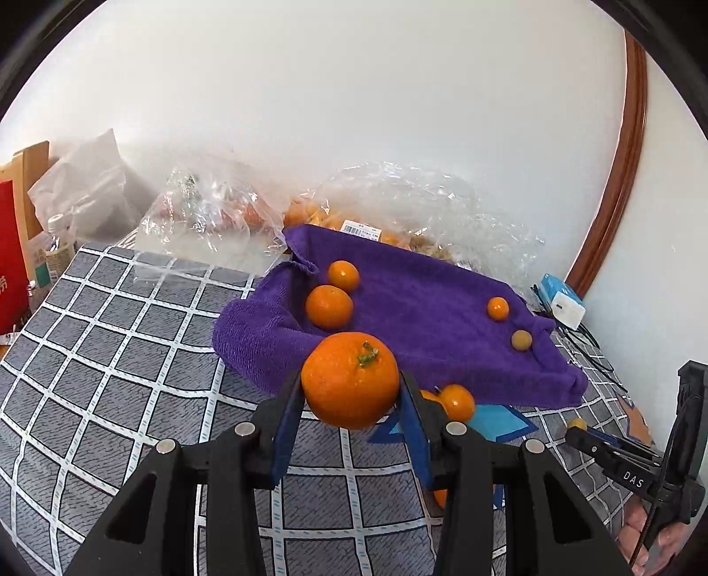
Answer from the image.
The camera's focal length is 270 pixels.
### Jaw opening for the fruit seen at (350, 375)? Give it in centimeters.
Approximately 4 centimeters.

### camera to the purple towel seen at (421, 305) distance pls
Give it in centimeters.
Approximately 31 centimeters.

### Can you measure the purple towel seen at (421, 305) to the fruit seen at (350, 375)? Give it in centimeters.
Approximately 23 centimeters.

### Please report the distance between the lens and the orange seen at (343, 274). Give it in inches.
Approximately 10 inches.

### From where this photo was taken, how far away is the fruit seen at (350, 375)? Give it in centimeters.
Approximately 10 centimeters.

